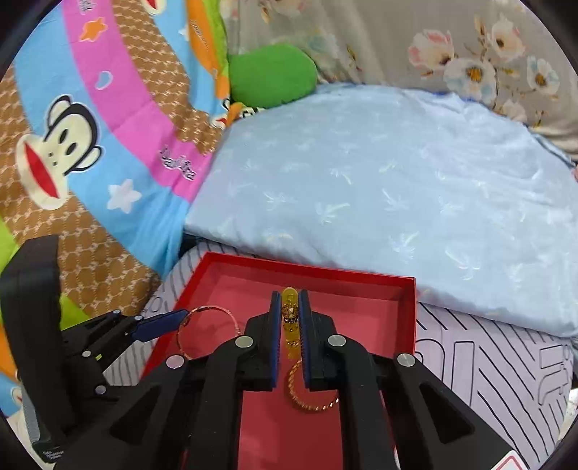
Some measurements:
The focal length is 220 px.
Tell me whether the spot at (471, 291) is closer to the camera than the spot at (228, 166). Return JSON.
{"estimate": true}
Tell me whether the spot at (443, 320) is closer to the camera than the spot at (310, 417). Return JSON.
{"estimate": false}
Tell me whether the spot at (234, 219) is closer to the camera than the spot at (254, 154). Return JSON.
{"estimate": true}
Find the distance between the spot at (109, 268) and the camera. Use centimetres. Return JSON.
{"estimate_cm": 28.6}
